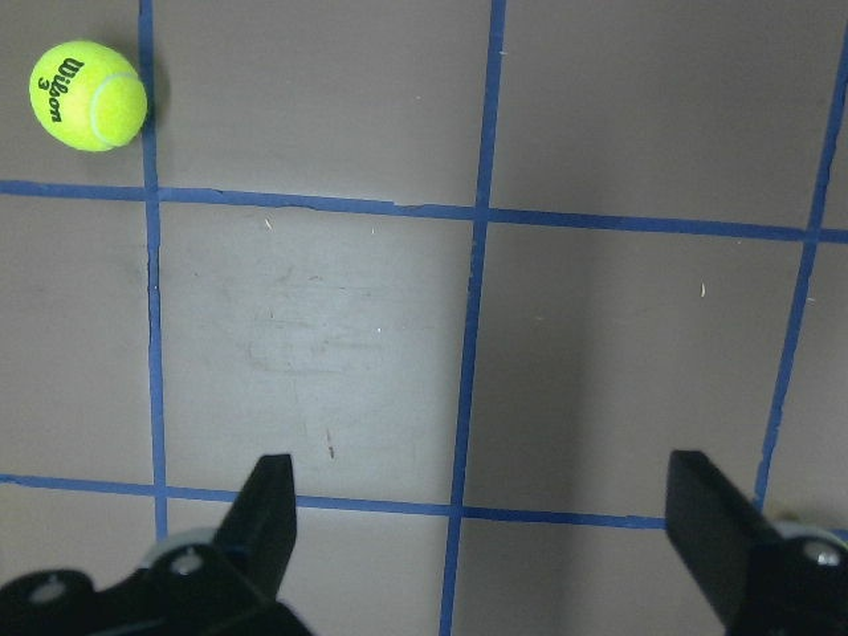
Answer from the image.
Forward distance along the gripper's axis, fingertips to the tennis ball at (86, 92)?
239 millimeters

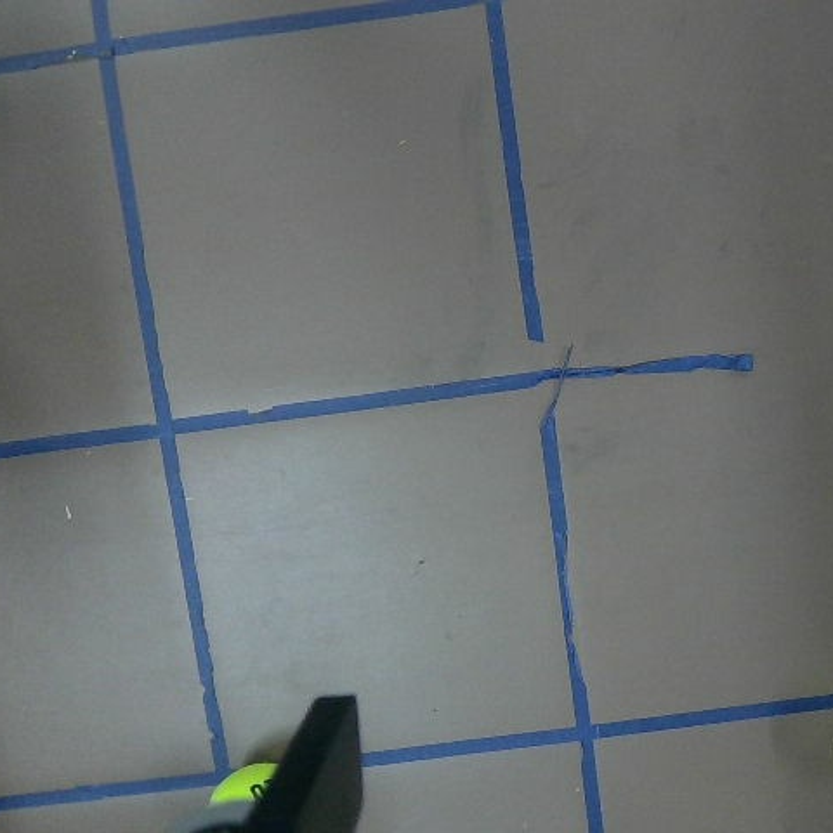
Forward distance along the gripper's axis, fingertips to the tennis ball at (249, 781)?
319 millimeters

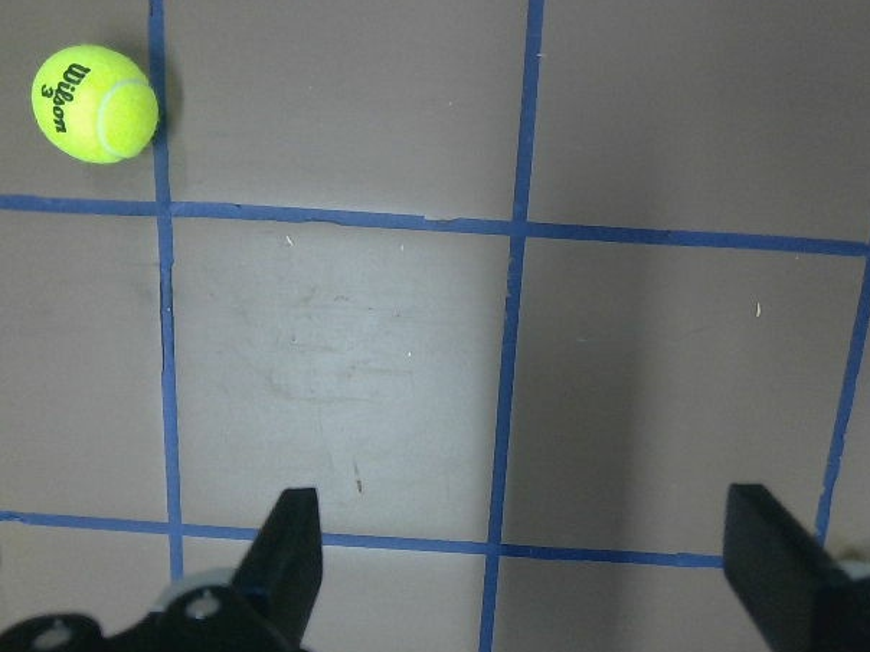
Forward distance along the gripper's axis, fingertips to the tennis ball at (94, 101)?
242 millimeters

